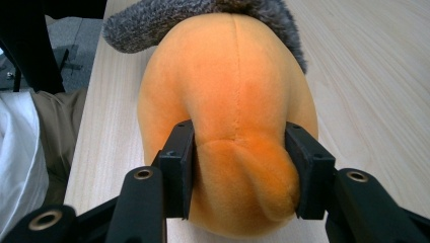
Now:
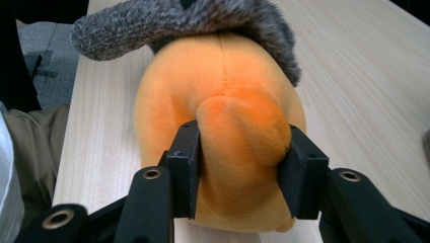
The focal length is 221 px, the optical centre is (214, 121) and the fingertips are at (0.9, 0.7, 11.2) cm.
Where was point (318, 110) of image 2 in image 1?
[337, 90]
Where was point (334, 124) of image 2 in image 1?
[353, 103]
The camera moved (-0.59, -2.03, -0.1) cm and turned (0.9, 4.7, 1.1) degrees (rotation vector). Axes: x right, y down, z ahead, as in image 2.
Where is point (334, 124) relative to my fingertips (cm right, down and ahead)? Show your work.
Same point in image 1: (353, 103)
Lens distortion: small
Without the rotation = (353, 103) rotated by (-0.9, -4.7, -1.1) degrees = (328, 105)
Disparity in y = 105 − 124 = -19 px
Pixels from centre = 105 − 121 = -16 px
Depth = (focal length × move down − pixels from centre × move ahead) ÷ disparity = (221 × (-2.03) − (-16) × (-0.1)) ÷ (-19) = (-448.63 − 1.6) ÷ (-19) = -450.23 ÷ (-19) = 23.7 cm
Right of the camera = (x − centre x) × depth ÷ focal length = (334 − 214) × 23.7 ÷ 221 = 12.9 cm
Down from the camera = (y − centre y) × depth ÷ focal length = (124 − 121) × 23.7 ÷ 221 = 0.3 cm
From the fingertips = (right, down, depth) − fingertips = (12.9, 0.3, 23.7) − (0.9, 0.7, 11.2) = (12.0, -0.4, 12.5) cm
If I closed now, would that point be between the fingertips? no
